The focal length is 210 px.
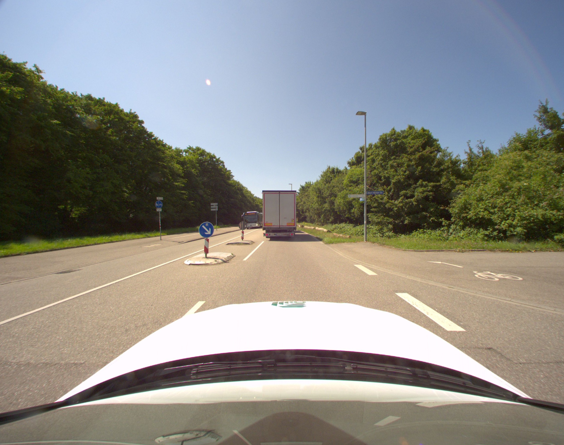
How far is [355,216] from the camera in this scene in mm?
23844

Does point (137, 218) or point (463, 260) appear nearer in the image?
point (463, 260)

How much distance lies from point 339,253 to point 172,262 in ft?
22.5

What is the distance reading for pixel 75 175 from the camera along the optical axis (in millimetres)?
19294

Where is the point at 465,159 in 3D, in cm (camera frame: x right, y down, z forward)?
(1208, -409, 1423)

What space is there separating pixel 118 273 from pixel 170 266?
1.39 m

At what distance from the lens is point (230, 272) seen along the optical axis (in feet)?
20.7

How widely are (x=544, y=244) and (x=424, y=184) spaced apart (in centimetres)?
685

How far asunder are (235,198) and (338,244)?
47885 mm

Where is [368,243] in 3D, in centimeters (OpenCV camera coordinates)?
(482, 130, 1229)

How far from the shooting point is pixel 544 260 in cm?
668

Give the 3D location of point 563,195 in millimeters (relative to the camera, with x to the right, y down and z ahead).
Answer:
(11610, -1074, 8829)

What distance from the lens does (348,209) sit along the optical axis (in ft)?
82.1

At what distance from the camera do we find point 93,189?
19.9 meters

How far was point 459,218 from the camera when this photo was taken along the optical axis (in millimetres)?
14980

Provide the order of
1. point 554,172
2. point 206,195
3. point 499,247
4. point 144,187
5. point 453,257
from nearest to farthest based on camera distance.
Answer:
point 453,257 → point 499,247 → point 554,172 → point 144,187 → point 206,195

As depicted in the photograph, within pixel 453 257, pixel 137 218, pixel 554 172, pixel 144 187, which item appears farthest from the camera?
pixel 144 187

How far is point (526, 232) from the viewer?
9.30 metres

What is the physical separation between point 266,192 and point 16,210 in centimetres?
1847

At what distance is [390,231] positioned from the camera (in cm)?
1649

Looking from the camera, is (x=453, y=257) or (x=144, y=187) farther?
(x=144, y=187)

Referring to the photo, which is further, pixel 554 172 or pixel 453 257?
pixel 554 172

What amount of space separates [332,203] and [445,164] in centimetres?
2111
